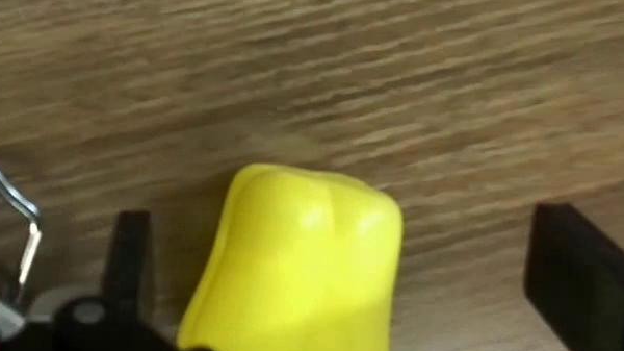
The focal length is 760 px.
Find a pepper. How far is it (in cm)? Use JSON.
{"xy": [313, 270], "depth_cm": 16.1}
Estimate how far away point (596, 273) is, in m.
0.14
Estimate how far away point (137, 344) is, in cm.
10.7
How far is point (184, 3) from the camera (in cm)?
18.2
